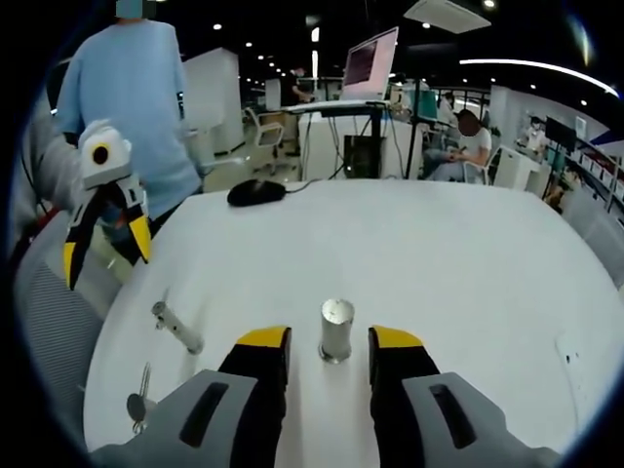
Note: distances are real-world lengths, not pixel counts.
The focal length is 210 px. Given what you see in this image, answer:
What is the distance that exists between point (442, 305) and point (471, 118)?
6.516ft

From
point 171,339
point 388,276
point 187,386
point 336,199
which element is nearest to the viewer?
point 187,386

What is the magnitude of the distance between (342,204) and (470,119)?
6.190 ft

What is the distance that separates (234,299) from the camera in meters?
0.192

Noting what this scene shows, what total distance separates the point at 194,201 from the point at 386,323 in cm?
43.6

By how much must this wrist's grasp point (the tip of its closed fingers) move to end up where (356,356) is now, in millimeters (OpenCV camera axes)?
(23, 36, 21)

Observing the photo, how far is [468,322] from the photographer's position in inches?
6.22

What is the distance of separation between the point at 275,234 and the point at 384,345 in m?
0.226

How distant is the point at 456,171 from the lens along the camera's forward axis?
150.4 cm

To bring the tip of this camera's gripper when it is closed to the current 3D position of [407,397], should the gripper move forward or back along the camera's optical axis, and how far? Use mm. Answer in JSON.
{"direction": "back", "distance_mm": 76}

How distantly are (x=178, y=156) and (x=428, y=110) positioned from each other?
64.07 inches

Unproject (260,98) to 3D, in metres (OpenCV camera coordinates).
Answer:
(-1.567, -3.469, 4.155)

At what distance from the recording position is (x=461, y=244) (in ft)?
0.843

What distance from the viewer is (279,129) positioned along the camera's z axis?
7.829 feet

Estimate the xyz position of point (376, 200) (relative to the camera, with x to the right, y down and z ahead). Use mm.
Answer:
(97, -67, 361)

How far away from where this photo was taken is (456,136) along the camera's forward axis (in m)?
1.789

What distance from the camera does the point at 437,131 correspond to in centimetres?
208.1

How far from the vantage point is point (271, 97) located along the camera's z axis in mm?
4142

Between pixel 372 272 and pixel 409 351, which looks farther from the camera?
pixel 372 272

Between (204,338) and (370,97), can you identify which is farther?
(370,97)

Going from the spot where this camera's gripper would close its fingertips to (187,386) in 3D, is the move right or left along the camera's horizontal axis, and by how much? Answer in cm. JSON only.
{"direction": "left", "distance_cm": 5.4}

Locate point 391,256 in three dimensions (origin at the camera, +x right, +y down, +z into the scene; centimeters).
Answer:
(8.3, 2.4, 24.2)

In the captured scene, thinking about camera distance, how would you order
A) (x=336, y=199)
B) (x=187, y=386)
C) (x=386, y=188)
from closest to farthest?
(x=187, y=386) < (x=336, y=199) < (x=386, y=188)

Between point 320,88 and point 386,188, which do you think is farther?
point 320,88

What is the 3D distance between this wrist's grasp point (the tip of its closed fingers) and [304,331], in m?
0.050

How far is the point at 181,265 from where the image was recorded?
229mm

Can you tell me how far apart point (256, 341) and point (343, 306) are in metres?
0.053
